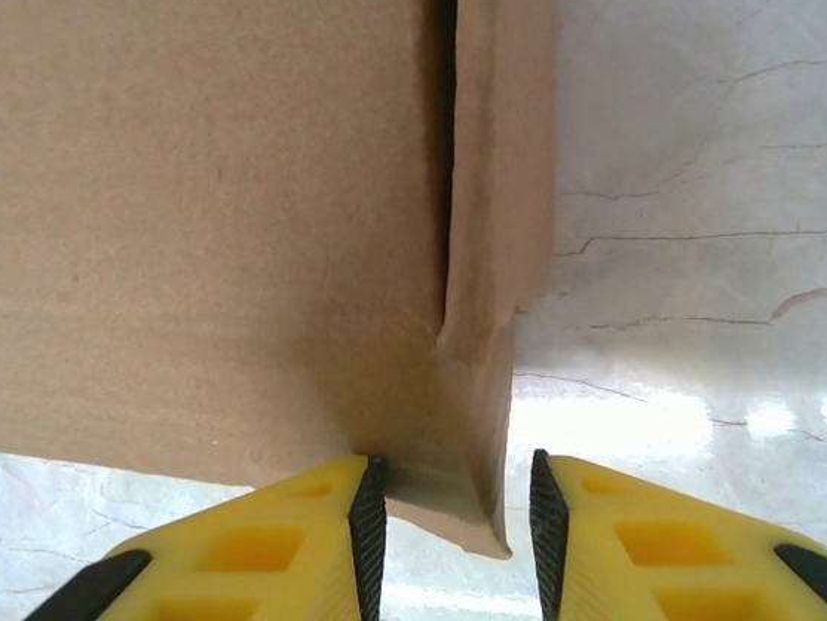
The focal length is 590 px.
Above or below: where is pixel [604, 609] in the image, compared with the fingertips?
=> below
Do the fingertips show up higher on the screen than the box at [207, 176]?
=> no
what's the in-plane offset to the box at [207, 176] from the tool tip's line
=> left 42 mm; up 44 mm
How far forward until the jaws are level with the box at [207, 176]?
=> around 24 mm
